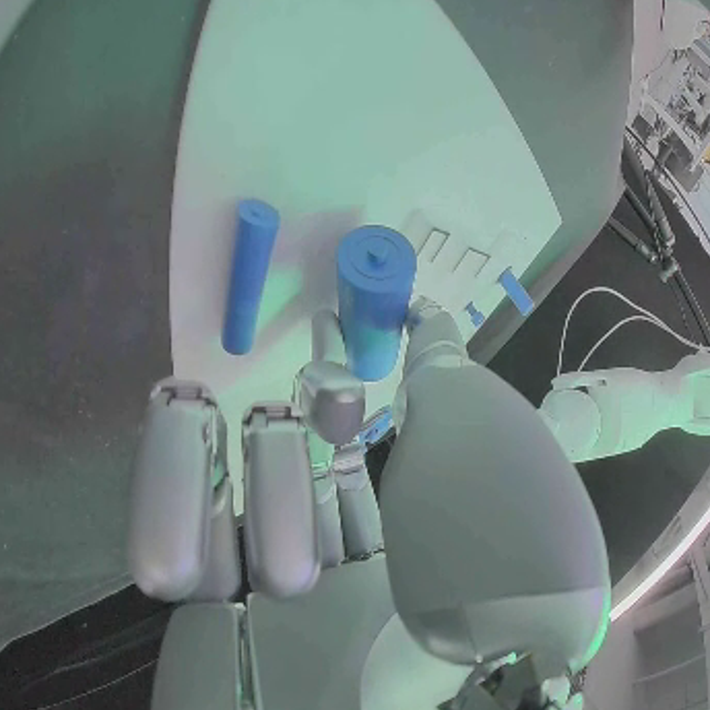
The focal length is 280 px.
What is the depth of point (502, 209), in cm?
18.7
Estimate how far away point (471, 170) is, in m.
0.135
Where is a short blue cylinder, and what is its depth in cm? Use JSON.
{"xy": [256, 219], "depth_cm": 7.2}
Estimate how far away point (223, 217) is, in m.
0.074
